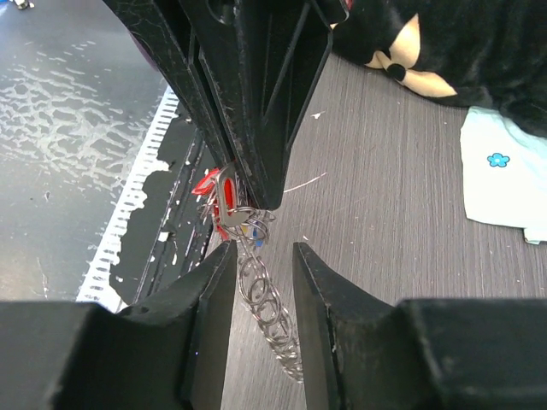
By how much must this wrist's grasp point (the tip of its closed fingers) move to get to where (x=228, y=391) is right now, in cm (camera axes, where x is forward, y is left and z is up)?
(20.0, 4.0, -17.4)

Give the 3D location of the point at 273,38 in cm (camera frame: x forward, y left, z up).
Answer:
(12.5, -0.2, 6.4)

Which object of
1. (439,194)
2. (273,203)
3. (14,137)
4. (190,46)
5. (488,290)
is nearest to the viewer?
(190,46)

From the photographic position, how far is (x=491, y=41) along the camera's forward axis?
0.412m

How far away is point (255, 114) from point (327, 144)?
370 millimetres

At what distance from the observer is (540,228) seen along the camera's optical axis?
41.4 centimetres

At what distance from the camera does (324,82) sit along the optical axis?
519mm

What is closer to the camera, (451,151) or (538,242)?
(538,242)

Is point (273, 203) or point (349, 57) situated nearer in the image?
point (273, 203)

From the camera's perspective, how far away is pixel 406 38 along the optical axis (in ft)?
1.470

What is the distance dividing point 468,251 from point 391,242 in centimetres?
9.6

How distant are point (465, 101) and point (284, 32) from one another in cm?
46.3

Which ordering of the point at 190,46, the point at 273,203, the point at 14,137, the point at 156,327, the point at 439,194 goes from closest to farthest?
1. the point at 156,327
2. the point at 190,46
3. the point at 273,203
4. the point at 439,194
5. the point at 14,137

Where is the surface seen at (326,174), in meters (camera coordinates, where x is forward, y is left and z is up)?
(0.454, -0.077, 0.046)

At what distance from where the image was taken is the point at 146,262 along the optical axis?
40.3 cm

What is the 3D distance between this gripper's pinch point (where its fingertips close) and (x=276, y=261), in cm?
26.0

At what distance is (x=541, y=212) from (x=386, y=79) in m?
0.282

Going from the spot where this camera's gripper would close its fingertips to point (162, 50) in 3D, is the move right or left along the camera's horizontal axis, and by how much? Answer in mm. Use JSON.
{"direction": "left", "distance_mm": 33}

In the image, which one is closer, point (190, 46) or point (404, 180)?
point (190, 46)

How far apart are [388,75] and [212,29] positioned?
1.634 feet

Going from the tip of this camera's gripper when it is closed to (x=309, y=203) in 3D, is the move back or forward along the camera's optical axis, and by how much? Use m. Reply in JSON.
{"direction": "forward", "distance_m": 0.287}

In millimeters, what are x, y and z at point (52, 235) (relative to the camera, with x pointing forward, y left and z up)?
(415, 270, -33)

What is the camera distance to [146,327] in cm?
4.4

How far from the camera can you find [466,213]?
430 mm

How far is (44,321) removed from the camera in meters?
0.034

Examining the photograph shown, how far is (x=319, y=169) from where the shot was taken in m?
0.457

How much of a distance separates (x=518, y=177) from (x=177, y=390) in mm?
525
